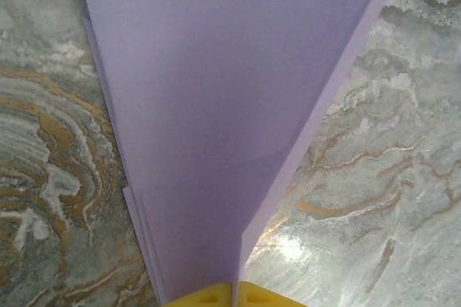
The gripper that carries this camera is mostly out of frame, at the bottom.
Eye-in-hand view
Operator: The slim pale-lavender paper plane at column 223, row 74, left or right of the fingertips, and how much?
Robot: 0.003 meters to the left
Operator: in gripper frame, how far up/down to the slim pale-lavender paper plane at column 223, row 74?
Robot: 0.058 meters up
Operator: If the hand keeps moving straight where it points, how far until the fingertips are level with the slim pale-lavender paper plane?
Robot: 0.036 meters
